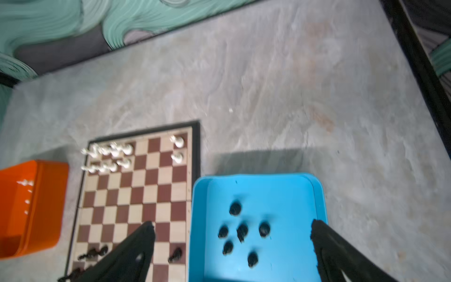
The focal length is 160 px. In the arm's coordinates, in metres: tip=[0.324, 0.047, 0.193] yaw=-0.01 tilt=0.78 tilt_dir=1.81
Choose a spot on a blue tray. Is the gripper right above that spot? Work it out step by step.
Blue tray: pixel (282, 199)
Spot straight below the gripper: (256, 202)
Error right in the picture ≈ 0.044 m
Error up in the picture ≈ 0.004 m
Picture right, in the arm's axes = (cos(yaw), sin(yaw)) = (cos(-0.01), sin(-0.01)) = (1.000, -0.010)
Picture up, in the arm's axes = (-sin(yaw), cos(yaw)) = (0.010, 1.000)
Move = error right × picture right + error up × picture up = 0.044 × (1.000, -0.010) + 0.004 × (0.010, 1.000) = (0.044, 0.004) m
Target = tip + move = (0.324, 0.047) + (0.044, 0.004) = (0.368, 0.051) m
Distance to move = √(0.044² + 0.004²) = 0.044 m
Lined up (within 0.02 m)? 0.044 ≥ 0.02, so no
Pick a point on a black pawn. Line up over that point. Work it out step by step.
Black pawn: pixel (252, 259)
Spot straight below the gripper: (256, 202)
Error right in the picture ≈ -0.008 m
Error up in the picture ≈ -0.077 m
Picture right, in the arm's axes = (cos(yaw), sin(yaw)) = (cos(-0.01), sin(-0.01)) = (1.000, -0.010)
Picture up, in the arm's axes = (-sin(yaw), cos(yaw)) = (0.010, 1.000)
Move = error right × picture right + error up × picture up = -0.008 × (1.000, -0.010) + (-0.077) × (0.010, 1.000) = (-0.009, -0.077) m
Target = tip + move = (0.324, 0.047) + (-0.009, -0.077) = (0.315, -0.030) m
Distance to move = √((-0.009)² + (-0.077)²) = 0.078 m
Lined up before the move (within 0.02 m)? 0.078 ≥ 0.02, so no
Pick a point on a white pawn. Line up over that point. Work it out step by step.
White pawn: pixel (177, 140)
Spot straight below the gripper: (256, 202)
Error right in the picture ≈ -0.147 m
Error up in the picture ≈ 0.108 m
Picture right, in the arm's axes = (cos(yaw), sin(yaw)) = (cos(-0.01), sin(-0.01)) = (1.000, -0.010)
Picture up, in the arm's axes = (-sin(yaw), cos(yaw)) = (0.010, 1.000)
Move = error right × picture right + error up × picture up = -0.147 × (1.000, -0.010) + 0.108 × (0.010, 1.000) = (-0.146, 0.109) m
Target = tip + move = (0.324, 0.047) + (-0.146, 0.109) = (0.178, 0.156) m
Distance to move = √((-0.146)² + 0.109²) = 0.182 m
Lined up before the move (within 0.02 m)? 0.182 ≥ 0.02, so no
